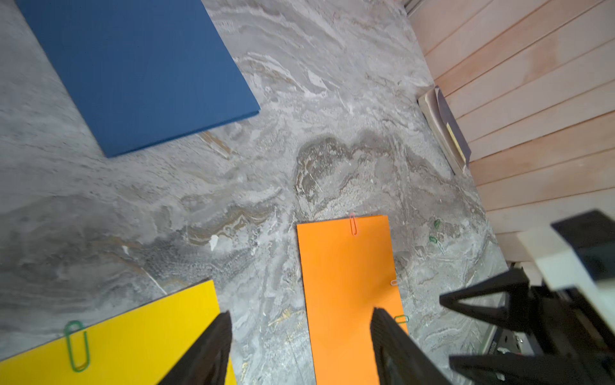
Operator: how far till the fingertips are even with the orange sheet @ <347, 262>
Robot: Approx. 5.5 in.
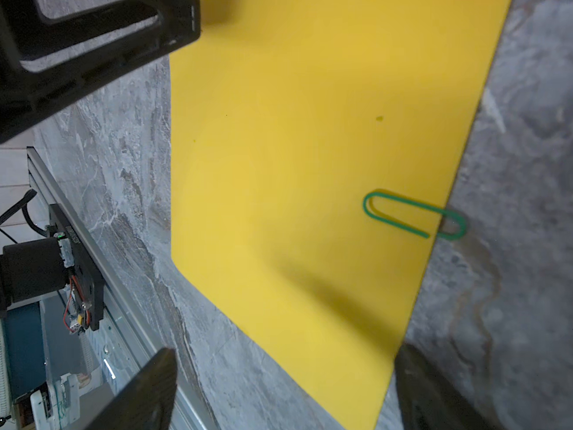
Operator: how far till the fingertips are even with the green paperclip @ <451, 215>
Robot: Approx. 0.4 in.
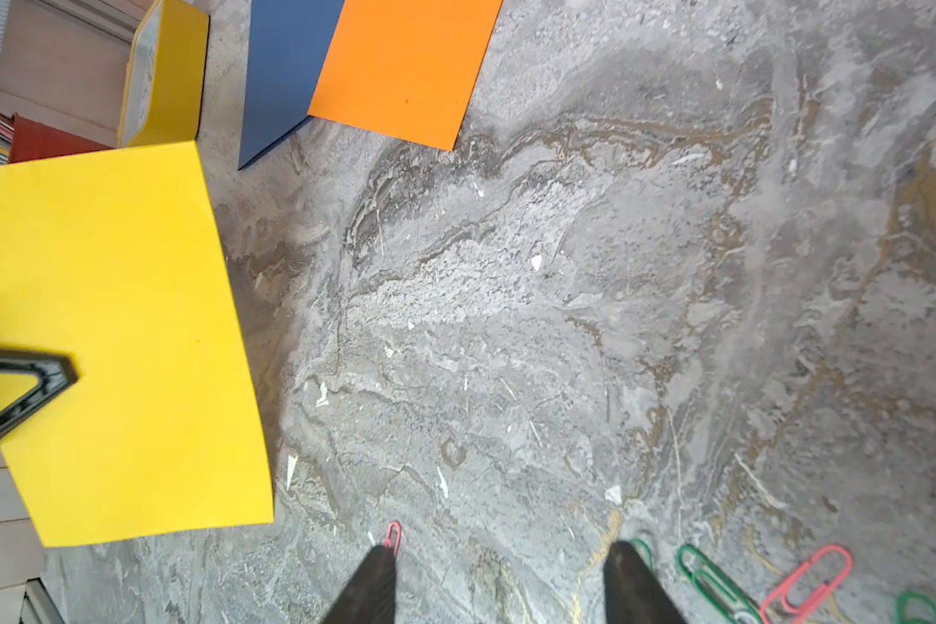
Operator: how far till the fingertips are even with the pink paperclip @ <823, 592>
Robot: Approx. 0.7 in.
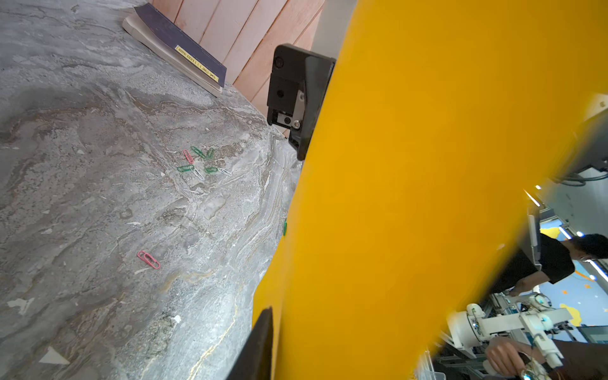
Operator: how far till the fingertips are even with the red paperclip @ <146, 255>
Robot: Approx. 5.1 in.
